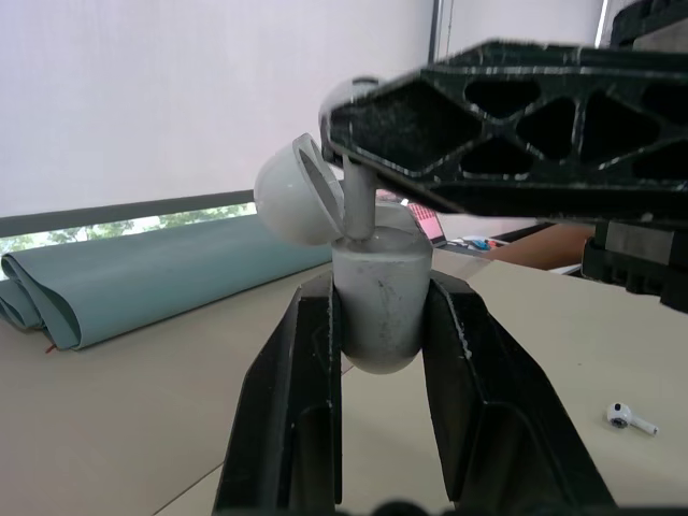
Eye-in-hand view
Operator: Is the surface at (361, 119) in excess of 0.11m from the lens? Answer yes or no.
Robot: No
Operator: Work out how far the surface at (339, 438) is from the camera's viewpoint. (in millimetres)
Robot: 62mm
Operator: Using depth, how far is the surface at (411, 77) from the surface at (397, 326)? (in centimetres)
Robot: 4.4cm
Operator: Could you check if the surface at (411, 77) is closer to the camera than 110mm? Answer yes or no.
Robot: Yes
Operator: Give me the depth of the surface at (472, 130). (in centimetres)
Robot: 6.3cm
